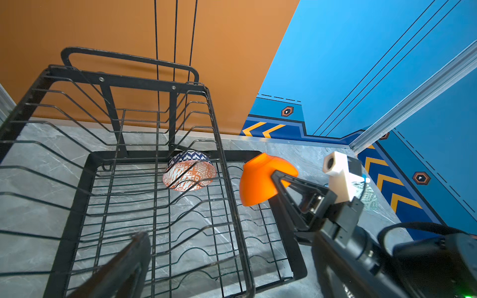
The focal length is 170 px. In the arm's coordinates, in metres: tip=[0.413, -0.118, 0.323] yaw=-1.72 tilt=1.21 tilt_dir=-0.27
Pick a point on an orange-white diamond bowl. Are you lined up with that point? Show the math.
Orange-white diamond bowl: at (189, 171)
Spot straight below the gripper: (181, 286)
Offset right in the image ~ -0.025 m (measured parallel to the ground, though from here the point appears right of the landing spot)
Offset up in the image ~ 0.172 m
Image right, in the arm's axes = (cos(yaw), sin(yaw)) = (cos(-1.72), sin(-1.72)) = (-0.149, -0.989)
Image up, in the arm's axes = (-sin(yaw), cos(yaw)) = (0.989, -0.149)
Move = offset right * image right + offset up * image up = -0.025 * (-0.149, -0.989) + 0.172 * (0.989, -0.149) = (0.174, -0.001) m
Goal = tip + move = (0.413, -0.118) + (0.174, -0.001) = (0.587, -0.119) m
Distance to move = sqrt(0.174**2 + (-0.001)**2) = 0.174 m
Lined up (within 0.02 m)? 0.174 >= 0.02, so no
